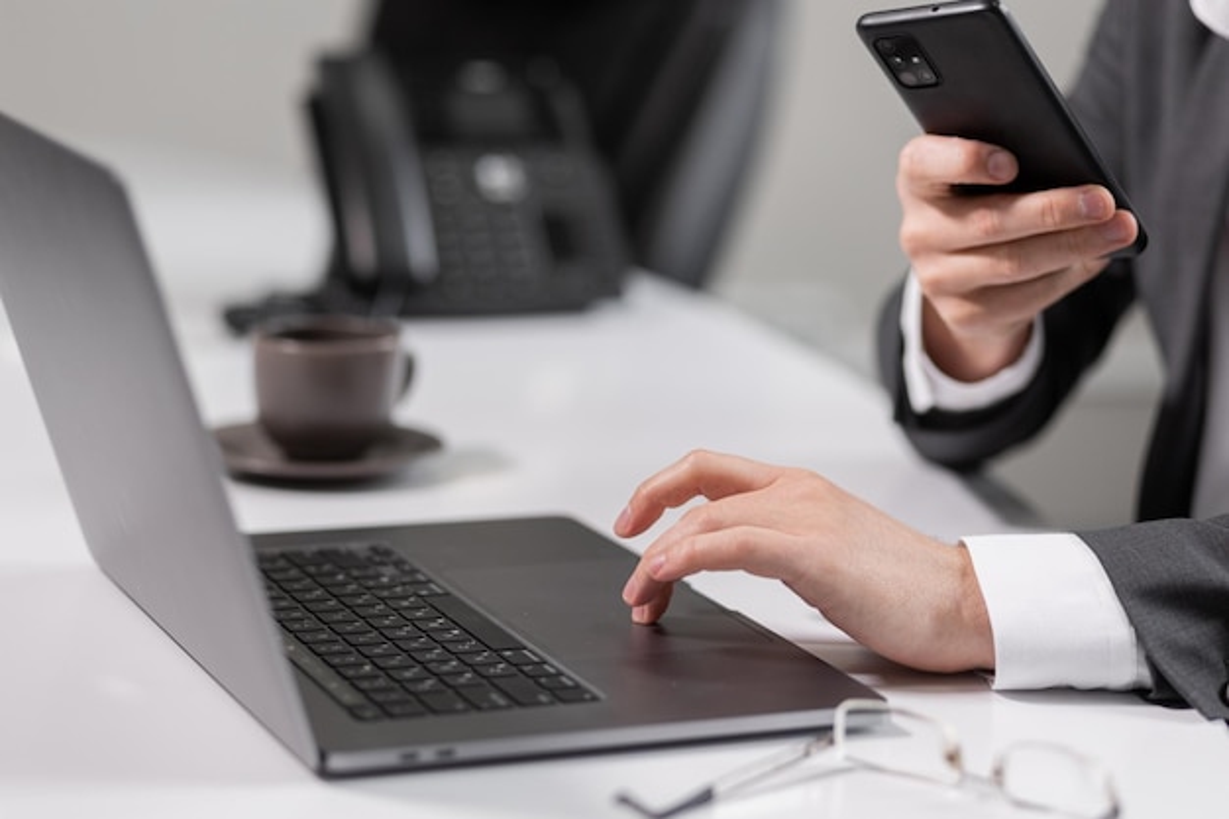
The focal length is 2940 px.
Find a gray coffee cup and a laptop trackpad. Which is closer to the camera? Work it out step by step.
Gray coffee cup: at (328, 383), depth ≈ 173.2 cm
Laptop trackpad: at (599, 611), depth ≈ 142.4 cm
Depths: 142.4 < 173.2
Closer to the camera: laptop trackpad
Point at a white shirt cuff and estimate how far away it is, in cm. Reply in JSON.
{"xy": [1055, 615], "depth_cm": 137.8}
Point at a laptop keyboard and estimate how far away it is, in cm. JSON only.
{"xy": [401, 639], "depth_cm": 135.9}
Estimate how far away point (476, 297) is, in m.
2.33
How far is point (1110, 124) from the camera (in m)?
1.84
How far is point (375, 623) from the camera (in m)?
1.38
